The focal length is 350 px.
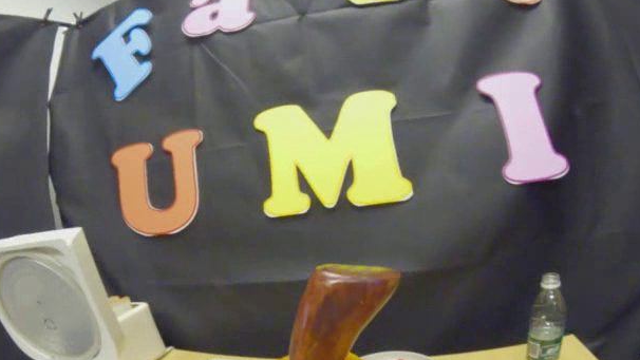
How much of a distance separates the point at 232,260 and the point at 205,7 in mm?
897

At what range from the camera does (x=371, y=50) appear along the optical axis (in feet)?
2.66

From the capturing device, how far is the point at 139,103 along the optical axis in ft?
3.06

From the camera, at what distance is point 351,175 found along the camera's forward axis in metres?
0.80

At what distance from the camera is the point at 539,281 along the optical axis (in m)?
0.66

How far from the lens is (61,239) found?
1.032ft

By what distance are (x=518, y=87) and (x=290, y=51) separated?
59.6 centimetres

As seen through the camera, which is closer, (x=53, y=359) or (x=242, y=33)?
(x=53, y=359)

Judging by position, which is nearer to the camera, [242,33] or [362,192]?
[362,192]

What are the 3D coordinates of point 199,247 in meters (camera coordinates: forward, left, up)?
(0.847, 0.327, -0.200)

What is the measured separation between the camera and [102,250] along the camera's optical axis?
0.89 m

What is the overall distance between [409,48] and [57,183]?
1224 mm

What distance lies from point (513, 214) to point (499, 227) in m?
0.05

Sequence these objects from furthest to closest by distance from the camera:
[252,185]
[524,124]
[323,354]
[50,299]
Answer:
[252,185], [524,124], [50,299], [323,354]

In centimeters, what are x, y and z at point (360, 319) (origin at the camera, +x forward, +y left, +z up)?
(10.0, -1.4, -5.1)

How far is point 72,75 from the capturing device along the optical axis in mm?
969

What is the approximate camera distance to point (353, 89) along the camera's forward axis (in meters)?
0.82

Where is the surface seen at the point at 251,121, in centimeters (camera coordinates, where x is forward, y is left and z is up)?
(87.1, 17.8, 17.8)

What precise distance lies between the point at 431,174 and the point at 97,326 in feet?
2.38

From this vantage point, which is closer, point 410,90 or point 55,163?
point 410,90

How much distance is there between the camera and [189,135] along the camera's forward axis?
88.6 cm

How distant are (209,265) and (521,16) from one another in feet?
3.86

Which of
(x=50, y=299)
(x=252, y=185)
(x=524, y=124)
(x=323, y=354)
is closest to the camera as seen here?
(x=323, y=354)
